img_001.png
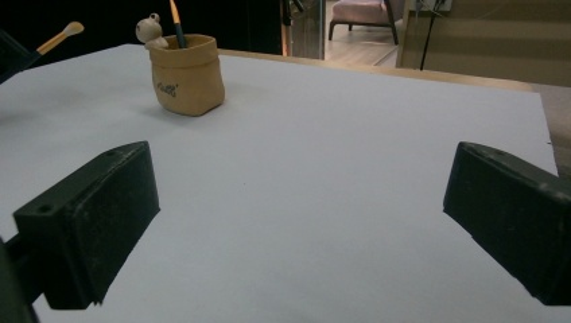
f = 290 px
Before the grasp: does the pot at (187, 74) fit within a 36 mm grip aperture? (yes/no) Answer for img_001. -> no
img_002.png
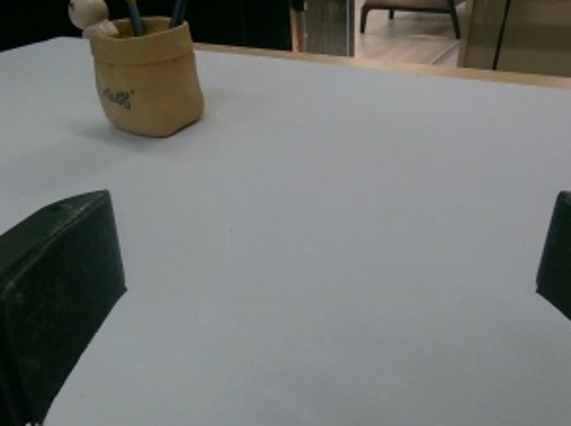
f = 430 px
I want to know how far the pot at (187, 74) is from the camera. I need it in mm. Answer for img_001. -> 313 mm
